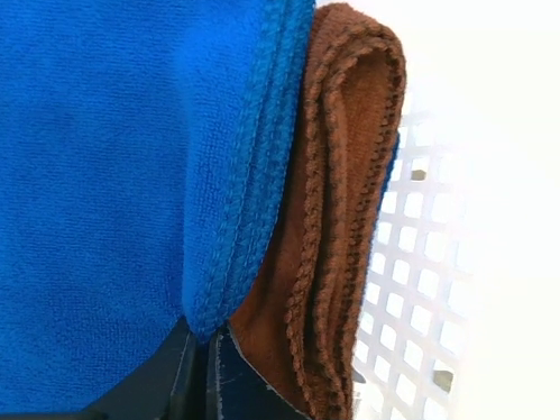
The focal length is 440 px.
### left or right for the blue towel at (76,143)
Easy: left.

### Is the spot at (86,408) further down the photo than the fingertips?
Yes.

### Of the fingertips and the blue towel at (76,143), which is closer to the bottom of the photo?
The fingertips are nearer the bottom of the photo than the blue towel at (76,143).

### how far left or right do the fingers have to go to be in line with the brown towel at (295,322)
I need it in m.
From here, 0.027m right.

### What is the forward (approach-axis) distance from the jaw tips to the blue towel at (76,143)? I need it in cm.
3.9cm from the fingertips.

